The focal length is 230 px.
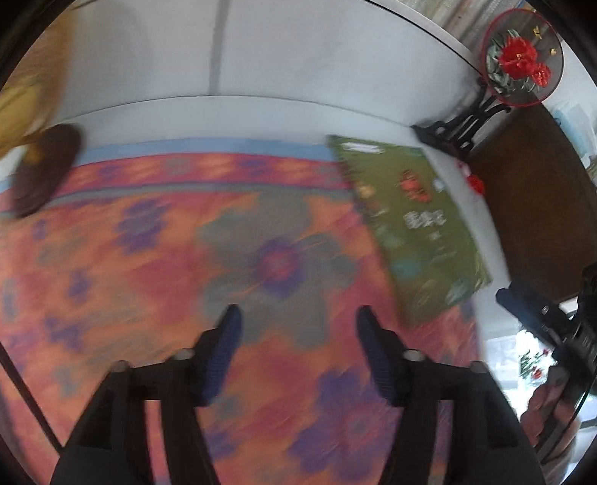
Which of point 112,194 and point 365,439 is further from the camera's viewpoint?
point 112,194

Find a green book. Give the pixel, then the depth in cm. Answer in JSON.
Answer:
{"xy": [410, 228], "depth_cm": 21.4}

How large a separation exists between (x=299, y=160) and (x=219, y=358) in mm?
197

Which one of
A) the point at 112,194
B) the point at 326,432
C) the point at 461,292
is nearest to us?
the point at 326,432

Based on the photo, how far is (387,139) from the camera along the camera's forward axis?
291 mm

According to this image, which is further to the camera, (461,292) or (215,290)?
(461,292)

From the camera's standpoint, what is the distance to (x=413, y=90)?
26.6 cm

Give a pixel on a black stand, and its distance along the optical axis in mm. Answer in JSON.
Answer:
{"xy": [459, 129], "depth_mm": 312}

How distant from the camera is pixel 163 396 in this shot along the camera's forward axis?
0.170 feet

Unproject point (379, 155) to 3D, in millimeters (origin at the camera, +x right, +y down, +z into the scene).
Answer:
(99, -107, 258)

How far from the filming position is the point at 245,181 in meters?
0.196

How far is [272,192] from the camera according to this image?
198mm

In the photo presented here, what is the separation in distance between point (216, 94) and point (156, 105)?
0.265 ft

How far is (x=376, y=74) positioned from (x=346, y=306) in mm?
298

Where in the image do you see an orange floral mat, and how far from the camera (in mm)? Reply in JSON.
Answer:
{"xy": [186, 262], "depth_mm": 151}

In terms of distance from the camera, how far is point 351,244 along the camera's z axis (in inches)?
7.66

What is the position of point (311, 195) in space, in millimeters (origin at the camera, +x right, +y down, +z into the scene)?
(12, -42, 207)

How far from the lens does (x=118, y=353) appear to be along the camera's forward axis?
0.110 m

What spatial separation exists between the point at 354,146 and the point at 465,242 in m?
0.180

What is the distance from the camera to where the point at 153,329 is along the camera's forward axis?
0.126 m
